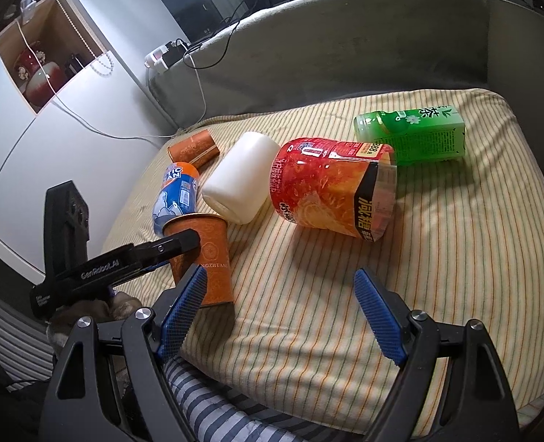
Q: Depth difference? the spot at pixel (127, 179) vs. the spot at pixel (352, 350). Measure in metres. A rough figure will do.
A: Around 0.42 meters, I think.
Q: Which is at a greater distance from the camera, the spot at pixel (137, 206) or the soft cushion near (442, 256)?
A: The spot at pixel (137, 206), I'd say.
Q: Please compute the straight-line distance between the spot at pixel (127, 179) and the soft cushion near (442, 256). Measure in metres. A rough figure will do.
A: They're about 0.74 meters apart.
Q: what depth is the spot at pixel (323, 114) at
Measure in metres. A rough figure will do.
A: 0.34 meters or so.
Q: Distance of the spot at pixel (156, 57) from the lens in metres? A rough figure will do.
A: Looks like 0.44 meters.
